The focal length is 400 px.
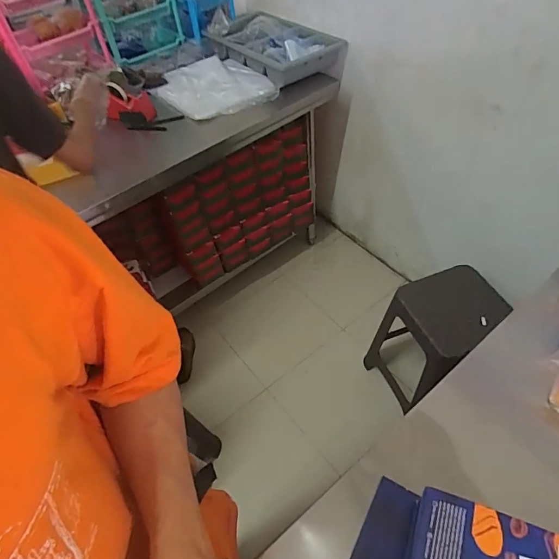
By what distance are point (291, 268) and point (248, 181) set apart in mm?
486

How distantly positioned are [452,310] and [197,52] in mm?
1306

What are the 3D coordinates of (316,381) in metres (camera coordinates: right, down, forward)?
(0.143, 0.391, 1.547)

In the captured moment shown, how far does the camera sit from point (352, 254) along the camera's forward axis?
6.115ft

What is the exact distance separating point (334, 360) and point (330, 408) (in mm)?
181

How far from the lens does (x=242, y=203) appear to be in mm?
1535

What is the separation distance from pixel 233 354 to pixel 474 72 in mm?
1282

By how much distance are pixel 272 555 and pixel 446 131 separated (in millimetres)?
1332

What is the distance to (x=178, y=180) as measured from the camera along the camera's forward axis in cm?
122.8

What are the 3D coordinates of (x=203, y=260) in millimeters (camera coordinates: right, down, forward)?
(-291, -72, 1547)

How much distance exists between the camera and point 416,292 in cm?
127.4

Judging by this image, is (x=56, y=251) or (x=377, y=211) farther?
(x=377, y=211)

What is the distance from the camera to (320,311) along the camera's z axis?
1.71m

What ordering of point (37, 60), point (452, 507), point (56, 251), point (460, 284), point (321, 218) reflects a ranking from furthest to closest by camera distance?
point (321, 218), point (37, 60), point (460, 284), point (452, 507), point (56, 251)

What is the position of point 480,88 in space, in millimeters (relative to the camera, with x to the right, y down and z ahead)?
(617, -584, 1235)

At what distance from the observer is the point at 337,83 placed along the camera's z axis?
1407 millimetres

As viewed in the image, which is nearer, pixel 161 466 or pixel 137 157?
pixel 161 466

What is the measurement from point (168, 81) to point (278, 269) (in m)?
0.87

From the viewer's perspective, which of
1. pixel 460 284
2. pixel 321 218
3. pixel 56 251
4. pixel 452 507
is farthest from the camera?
pixel 321 218

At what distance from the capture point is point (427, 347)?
1146 mm

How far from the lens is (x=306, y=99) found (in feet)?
4.37

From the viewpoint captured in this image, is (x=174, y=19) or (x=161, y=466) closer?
(x=161, y=466)

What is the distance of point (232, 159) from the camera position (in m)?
1.44
